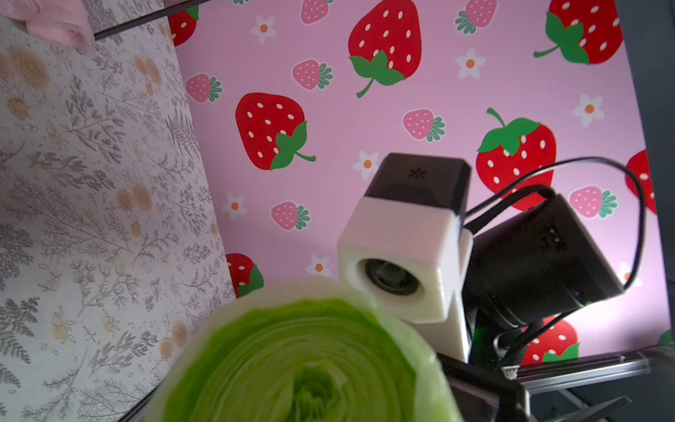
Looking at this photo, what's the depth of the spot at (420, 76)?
71.1 centimetres
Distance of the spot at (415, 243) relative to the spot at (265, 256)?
66.4 centimetres
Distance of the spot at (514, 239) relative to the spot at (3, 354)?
38.0 centimetres
